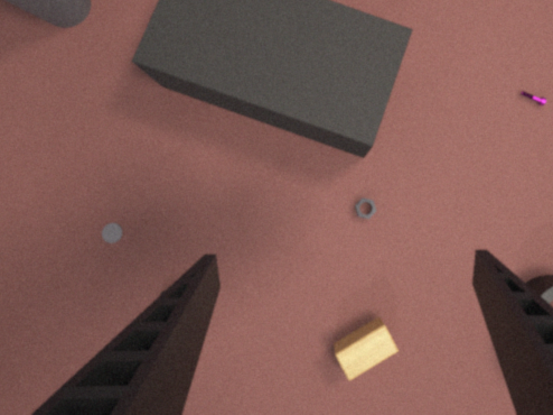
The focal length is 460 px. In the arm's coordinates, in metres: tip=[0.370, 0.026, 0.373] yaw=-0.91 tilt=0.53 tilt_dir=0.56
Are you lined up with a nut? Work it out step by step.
Nut: pixel (372, 205)
Going straight down, the gripper lands at: (329, 237)
Gap right in the picture ≈ 0.043 m
Gap up in the picture ≈ 0.030 m
Picture right, in the arm's axes = (cos(yaw), sin(yaw)) = (cos(-0.91), sin(-0.91)) = (0.614, -0.790)
Picture up, in the arm's axes = (-sin(yaw), cos(yaw)) = (0.790, 0.614)
Move = gap right × picture right + gap up × picture up = 0.043 × (0.614, -0.790) + 0.030 × (0.790, 0.614) = (0.050, -0.016) m
New position = tip + move = (0.370, 0.026) + (0.050, -0.016) = (0.420, 0.010) m
Length of the move = √(0.050² + (-0.016)²) = 0.052 m
Lined up (within 0.02 m)? 0.052 ≥ 0.02, so no
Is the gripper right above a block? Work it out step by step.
Block: pixel (364, 348)
Going straight down, the gripper lands at: (329, 237)
Gap right in the picture ≈ 0.029 m
Gap up in the picture ≈ -0.098 m
Picture right, in the arm's axes = (cos(yaw), sin(yaw)) = (cos(-0.91), sin(-0.91)) = (0.614, -0.790)
Picture up, in the arm's axes = (-sin(yaw), cos(yaw)) = (0.790, 0.614)
Move = gap right × picture right + gap up × picture up = 0.029 × (0.614, -0.790) + (-0.098) × (0.790, 0.614) = (-0.060, -0.083) m
New position = tip + move = (0.370, 0.026) + (-0.060, -0.083) = (0.310, -0.057) m
Length of the move = √((-0.060)² + (-0.083)²) = 0.102 m
Lined up (within 0.02 m)? 0.102 ≥ 0.02, so no
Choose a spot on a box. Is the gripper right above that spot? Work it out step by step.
Box: pixel (272, 53)
Going straight down, the gripper lands at: (329, 237)
Gap right in the picture ≈ -0.050 m
Gap up in the picture ≈ 0.164 m
Picture right, in the arm's axes = (cos(yaw), sin(yaw)) = (cos(-0.91), sin(-0.91)) = (0.614, -0.790)
Picture up, in the arm's axes = (-sin(yaw), cos(yaw)) = (0.790, 0.614)
Move = gap right × picture right + gap up × picture up = -0.050 × (0.614, -0.790) + 0.164 × (0.790, 0.614) = (0.099, 0.140) m
New position = tip + move = (0.370, 0.026) + (0.099, 0.140) = (0.469, 0.166) m
Length of the move = √(0.099² + 0.140²) = 0.171 m
Lined up (within 0.02 m)? 0.171 ≥ 0.02, so no
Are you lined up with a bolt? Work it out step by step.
Bolt: pixel (534, 98)
Going straight down, the gripper lands at: (329, 237)
Gap right in the picture ≈ 0.222 m
Gap up in the picture ≈ 0.141 m
Picture right, in the arm's axes = (cos(yaw), sin(yaw)) = (cos(-0.91), sin(-0.91)) = (0.614, -0.790)
Picture up, in the arm's axes = (-sin(yaw), cos(yaw)) = (0.790, 0.614)
Move = gap right × picture right + gap up × picture up = 0.222 × (0.614, -0.790) + 0.141 × (0.790, 0.614) = (0.248, -0.089) m
New position = tip + move = (0.370, 0.026) + (0.248, -0.089) = (0.618, -0.063) m
Length of the move = √(0.248² + (-0.089)²) = 0.263 m
Lined up (within 0.02 m)? 0.263 ≥ 0.02, so no
